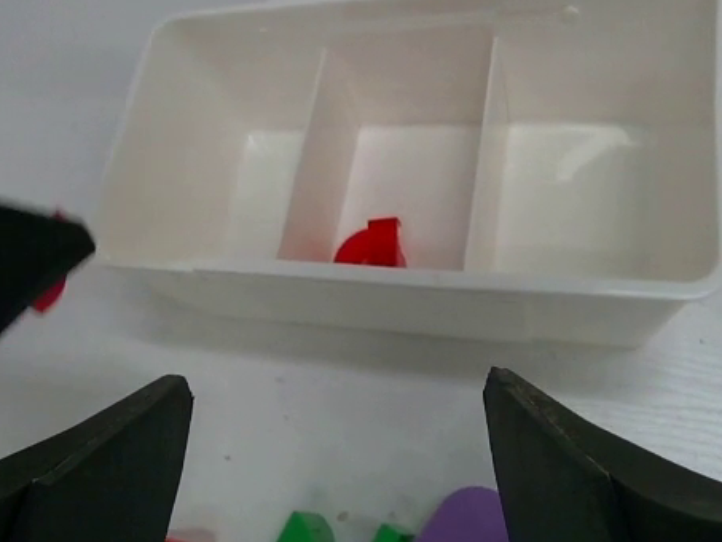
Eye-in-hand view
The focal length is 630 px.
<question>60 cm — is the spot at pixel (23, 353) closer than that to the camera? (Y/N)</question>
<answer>Y</answer>
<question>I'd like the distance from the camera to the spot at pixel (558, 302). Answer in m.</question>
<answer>It's about 0.230 m away.</answer>
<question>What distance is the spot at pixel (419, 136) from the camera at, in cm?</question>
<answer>Depth: 36.3 cm.</answer>
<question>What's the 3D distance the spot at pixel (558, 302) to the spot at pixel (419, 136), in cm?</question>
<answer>That's roughly 16.4 cm.</answer>
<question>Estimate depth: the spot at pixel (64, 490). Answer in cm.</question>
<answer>I'd estimate 8.6 cm.</answer>
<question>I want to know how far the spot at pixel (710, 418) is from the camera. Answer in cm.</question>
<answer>About 26.8 cm from the camera.</answer>
